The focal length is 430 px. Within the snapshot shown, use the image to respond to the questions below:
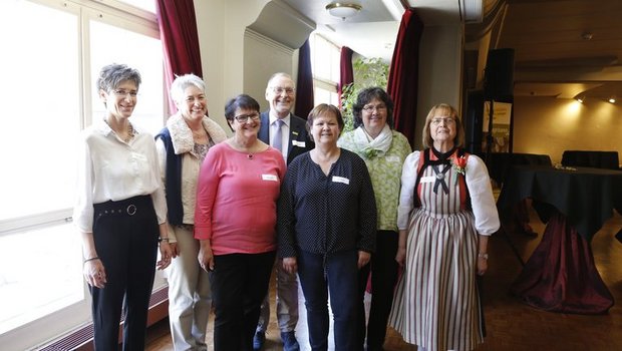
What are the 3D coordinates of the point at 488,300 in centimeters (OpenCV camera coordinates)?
(145, 102, 353)

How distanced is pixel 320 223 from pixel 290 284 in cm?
72

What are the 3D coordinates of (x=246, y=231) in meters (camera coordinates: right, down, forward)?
(-0.30, 0.26, 1.99)

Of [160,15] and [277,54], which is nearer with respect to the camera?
[160,15]

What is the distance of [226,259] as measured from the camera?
200 cm

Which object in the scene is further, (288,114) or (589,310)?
(589,310)

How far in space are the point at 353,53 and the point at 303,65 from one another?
2.27m

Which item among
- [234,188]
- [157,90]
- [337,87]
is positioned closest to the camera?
[234,188]

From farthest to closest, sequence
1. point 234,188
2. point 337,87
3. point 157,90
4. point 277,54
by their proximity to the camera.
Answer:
1. point 337,87
2. point 277,54
3. point 157,90
4. point 234,188

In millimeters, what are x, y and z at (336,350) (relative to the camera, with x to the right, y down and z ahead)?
(122, 837, 2066)

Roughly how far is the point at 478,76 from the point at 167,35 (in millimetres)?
6819

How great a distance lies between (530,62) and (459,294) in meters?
8.80

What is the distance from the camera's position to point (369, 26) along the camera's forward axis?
5336mm

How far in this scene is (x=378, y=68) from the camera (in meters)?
4.93

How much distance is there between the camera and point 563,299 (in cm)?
335

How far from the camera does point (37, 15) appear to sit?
2.13 meters

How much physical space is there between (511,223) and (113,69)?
631 centimetres

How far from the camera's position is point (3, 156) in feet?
6.58

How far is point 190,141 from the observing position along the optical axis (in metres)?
2.07

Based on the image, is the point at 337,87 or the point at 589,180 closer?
the point at 589,180

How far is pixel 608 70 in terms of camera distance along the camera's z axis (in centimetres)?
922

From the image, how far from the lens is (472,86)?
805 cm

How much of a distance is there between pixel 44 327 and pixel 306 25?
125 inches
